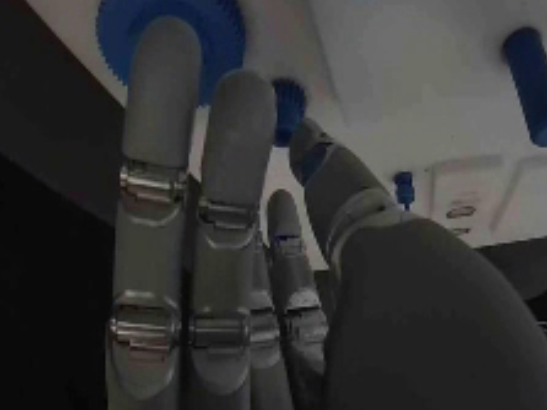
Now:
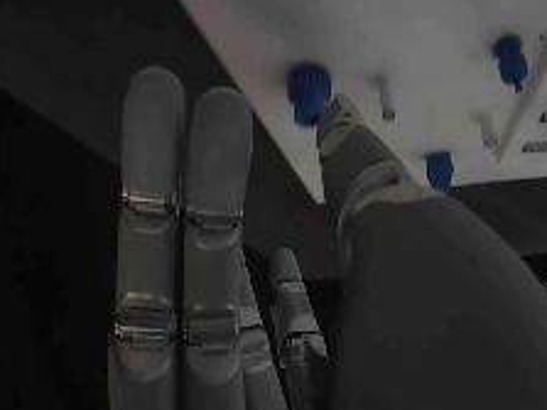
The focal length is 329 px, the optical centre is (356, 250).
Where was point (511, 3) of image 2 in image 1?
[393, 156]
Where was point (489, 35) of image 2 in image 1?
[385, 174]
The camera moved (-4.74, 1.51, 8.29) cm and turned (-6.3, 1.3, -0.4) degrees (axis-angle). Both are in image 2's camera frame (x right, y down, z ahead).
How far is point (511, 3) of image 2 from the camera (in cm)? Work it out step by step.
Same point in image 1: (393, 156)
Lens distortion: too large to triangulate
Depth: about 11.8 cm
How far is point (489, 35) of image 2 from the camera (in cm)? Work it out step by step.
Same point in image 1: (385, 174)
Lens distortion: too large to triangulate
Depth: about 13.6 cm
